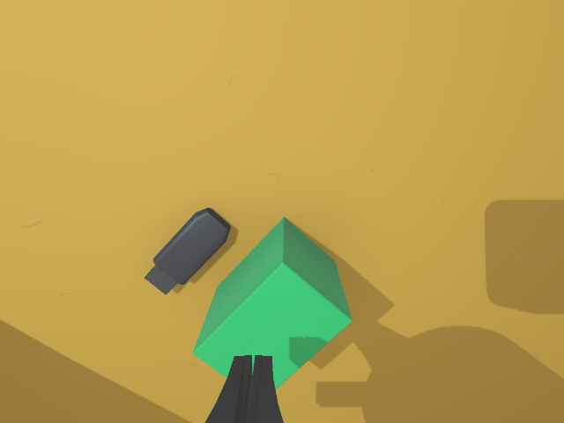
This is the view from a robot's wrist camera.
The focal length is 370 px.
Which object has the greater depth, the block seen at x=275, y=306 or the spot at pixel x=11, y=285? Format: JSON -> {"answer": "spot at pixel x=11, y=285"}
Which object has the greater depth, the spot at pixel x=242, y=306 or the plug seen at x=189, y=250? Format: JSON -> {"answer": "plug seen at x=189, y=250"}
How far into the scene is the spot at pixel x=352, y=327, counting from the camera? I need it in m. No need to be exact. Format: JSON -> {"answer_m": 0.20}
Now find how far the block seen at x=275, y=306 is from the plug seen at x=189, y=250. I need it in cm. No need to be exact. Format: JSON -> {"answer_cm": 6}
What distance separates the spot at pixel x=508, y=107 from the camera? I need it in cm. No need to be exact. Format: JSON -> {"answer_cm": 17}
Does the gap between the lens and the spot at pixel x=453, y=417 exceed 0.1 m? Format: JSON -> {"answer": true}
